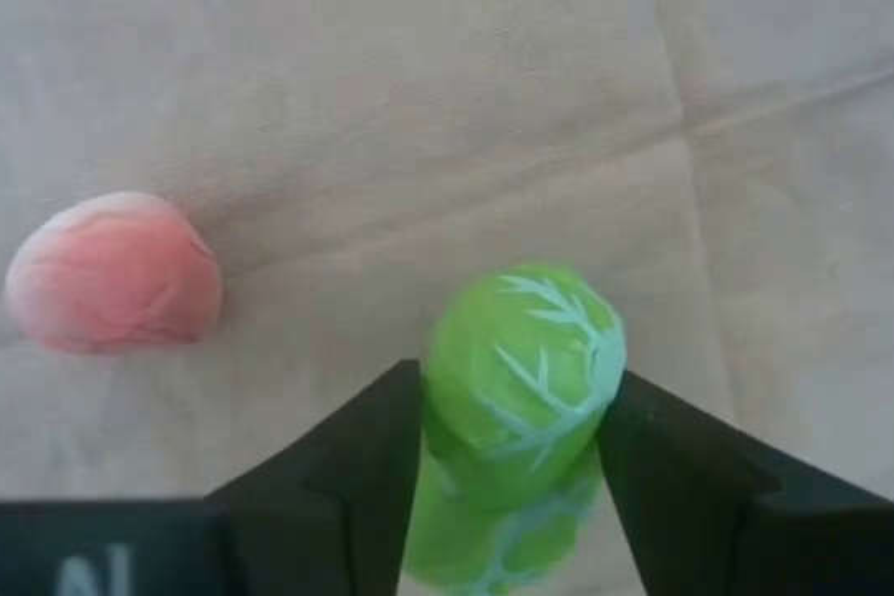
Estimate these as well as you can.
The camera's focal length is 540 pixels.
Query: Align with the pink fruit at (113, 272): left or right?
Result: left
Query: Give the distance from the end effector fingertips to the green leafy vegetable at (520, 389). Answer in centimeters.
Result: 1.9
